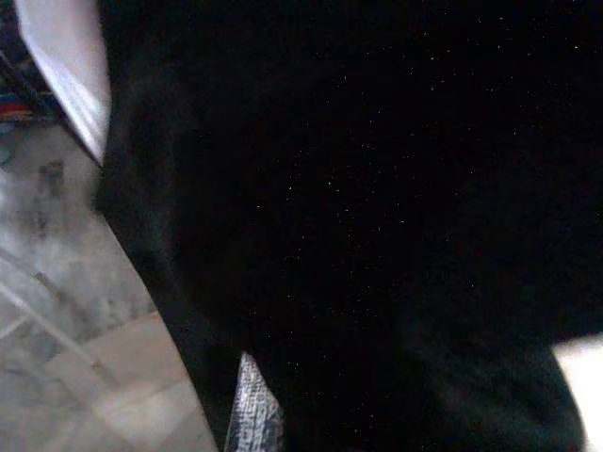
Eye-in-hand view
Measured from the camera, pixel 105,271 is 1.052 meters away.
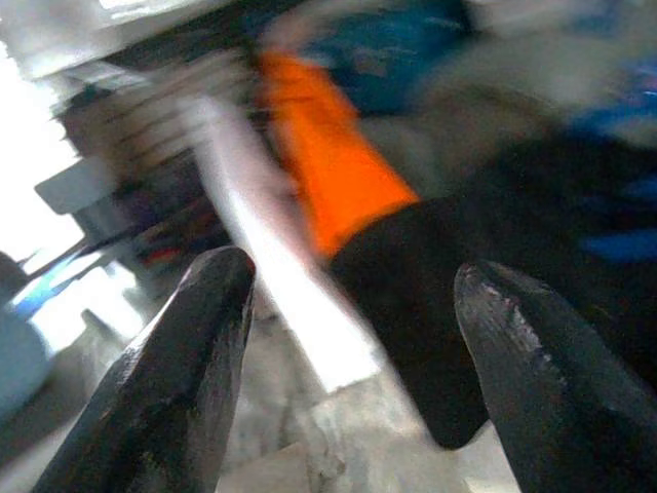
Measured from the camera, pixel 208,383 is 0.065 meters away.
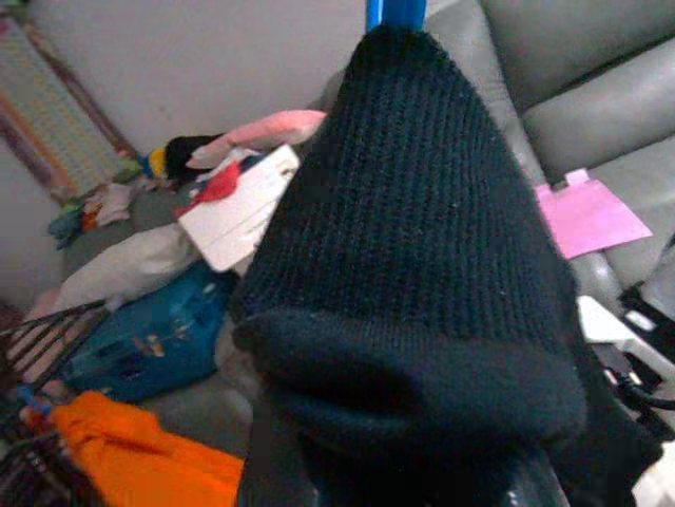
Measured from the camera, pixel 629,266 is 0.827 meters away.
